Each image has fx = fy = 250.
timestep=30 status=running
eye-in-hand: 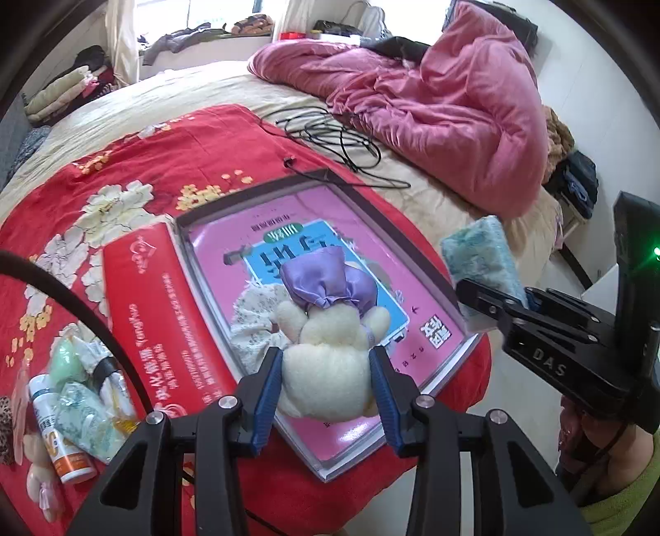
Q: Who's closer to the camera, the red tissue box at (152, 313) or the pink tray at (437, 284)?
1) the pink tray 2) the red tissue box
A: 2)
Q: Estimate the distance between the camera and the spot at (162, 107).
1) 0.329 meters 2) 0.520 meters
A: 2)
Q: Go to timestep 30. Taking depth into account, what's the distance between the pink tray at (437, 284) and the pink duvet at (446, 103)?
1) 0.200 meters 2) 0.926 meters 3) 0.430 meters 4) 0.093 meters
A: 3)
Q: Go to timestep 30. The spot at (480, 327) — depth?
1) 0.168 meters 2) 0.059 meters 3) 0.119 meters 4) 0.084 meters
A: 1)
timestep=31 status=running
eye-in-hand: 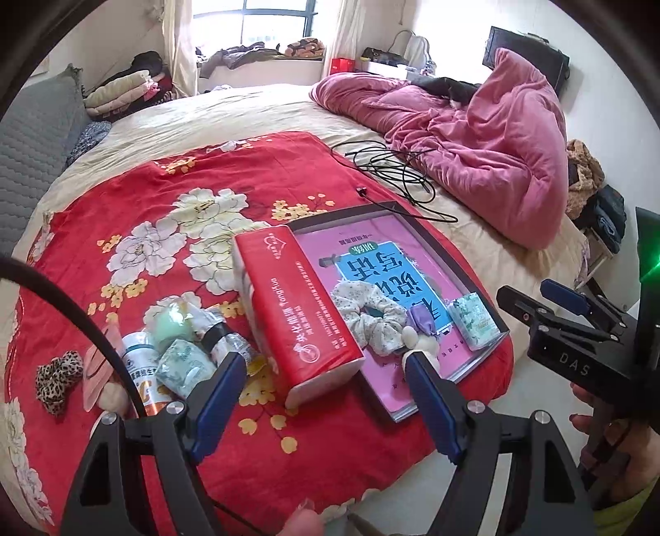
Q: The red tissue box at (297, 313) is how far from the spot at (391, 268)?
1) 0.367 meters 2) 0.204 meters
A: 2)
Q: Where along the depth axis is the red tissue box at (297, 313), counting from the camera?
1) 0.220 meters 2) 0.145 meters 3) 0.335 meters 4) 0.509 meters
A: 1)
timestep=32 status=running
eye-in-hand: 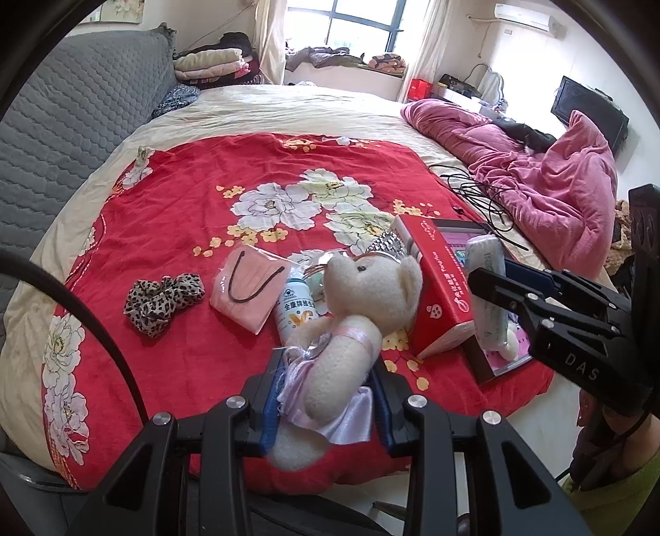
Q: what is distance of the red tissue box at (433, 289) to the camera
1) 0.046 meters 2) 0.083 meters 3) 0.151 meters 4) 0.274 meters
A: 4)
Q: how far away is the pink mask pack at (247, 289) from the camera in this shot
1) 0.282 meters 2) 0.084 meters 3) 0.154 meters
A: 1)
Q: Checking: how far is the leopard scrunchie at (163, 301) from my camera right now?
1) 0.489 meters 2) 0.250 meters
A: 2)
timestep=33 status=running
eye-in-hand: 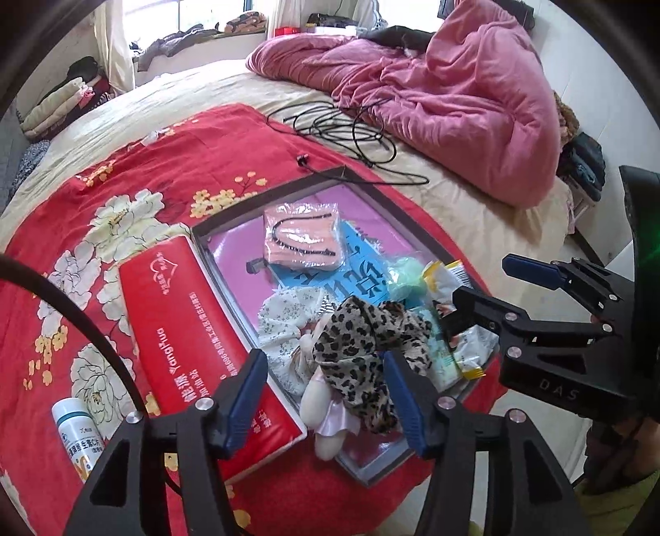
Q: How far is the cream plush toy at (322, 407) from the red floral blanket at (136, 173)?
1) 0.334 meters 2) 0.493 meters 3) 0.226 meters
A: 2)
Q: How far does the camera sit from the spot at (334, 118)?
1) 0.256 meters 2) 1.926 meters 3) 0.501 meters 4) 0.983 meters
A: 3)
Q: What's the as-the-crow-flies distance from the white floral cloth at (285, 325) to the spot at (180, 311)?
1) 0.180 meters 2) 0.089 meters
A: 2)
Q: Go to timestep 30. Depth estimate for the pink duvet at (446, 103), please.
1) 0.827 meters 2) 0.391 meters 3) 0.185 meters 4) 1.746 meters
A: 2)
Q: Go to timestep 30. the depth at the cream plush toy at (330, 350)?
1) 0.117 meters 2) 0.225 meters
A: 1)
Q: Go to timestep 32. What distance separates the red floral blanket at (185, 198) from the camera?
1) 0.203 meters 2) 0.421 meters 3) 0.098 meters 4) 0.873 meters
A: 2)
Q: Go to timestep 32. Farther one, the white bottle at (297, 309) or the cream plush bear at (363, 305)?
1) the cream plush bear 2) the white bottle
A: 2)
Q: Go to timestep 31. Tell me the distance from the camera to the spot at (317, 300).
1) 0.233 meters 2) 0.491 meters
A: 1)
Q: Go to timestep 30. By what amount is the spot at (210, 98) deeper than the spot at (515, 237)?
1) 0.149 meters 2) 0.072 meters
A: 1)
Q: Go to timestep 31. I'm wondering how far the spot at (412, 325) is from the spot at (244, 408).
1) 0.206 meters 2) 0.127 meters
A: 1)
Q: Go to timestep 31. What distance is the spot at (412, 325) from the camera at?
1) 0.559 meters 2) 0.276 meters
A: 2)
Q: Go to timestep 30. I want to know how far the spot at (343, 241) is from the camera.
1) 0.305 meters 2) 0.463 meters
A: 1)
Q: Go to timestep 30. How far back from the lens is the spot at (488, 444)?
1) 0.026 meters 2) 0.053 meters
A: 2)
